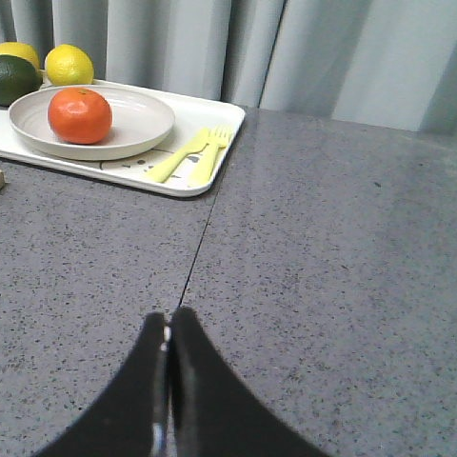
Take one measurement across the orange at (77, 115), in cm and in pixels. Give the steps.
Physical size ~ 7.1 cm
Edges: (48, 115), (111, 115)
Size in pixels = 111 - 48 = 63 px
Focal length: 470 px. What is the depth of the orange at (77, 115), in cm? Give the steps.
Depth = focal length * physical size / size in pixels = 470 * 7.1 / 63 = 53.0 cm
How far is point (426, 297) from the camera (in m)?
0.379
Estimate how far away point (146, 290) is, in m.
0.361
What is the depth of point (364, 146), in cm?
62.8
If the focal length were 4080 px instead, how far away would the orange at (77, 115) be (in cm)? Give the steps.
Depth = focal length * physical size / size in pixels = 4080 * 7.1 / 63 = 459.8 cm
